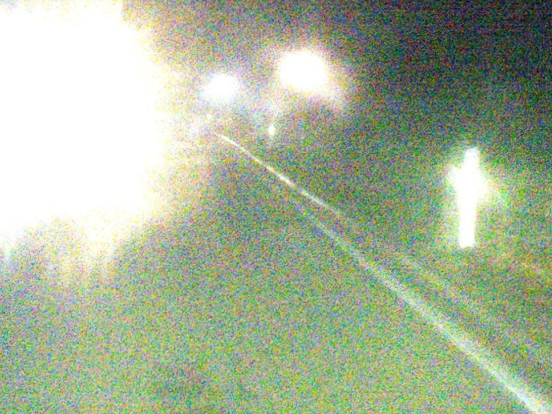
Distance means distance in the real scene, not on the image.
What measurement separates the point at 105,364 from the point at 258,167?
1847 inches

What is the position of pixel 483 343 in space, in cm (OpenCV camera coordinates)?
(133, 87, 1488)

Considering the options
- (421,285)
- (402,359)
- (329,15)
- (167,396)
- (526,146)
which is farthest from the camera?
(329,15)

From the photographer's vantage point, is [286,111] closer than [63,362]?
No

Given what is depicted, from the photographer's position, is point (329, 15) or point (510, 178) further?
point (329, 15)

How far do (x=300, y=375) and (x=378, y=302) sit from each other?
4919 millimetres

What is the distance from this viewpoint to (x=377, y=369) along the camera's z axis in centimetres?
1325

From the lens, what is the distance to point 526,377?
42.8 feet

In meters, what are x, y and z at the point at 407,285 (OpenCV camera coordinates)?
(1.09, 0.65, 19.30)

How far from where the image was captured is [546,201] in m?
19.7

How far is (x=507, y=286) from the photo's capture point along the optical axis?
17005mm

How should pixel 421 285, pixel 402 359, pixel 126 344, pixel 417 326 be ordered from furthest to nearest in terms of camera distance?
pixel 421 285
pixel 417 326
pixel 126 344
pixel 402 359

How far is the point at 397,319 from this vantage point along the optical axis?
1642 cm

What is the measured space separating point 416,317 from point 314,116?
143 feet

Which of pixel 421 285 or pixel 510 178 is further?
pixel 510 178

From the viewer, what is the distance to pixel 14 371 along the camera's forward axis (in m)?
12.8

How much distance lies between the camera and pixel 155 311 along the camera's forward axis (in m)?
16.7

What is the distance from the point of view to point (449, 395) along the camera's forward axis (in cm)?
1219

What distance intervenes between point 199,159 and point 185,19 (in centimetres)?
365

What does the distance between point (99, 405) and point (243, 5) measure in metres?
49.0

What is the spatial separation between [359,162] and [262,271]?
40.0 metres

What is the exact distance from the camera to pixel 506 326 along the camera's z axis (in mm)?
15053

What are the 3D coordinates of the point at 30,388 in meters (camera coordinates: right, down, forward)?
(-1.30, 0.96, 12.24)
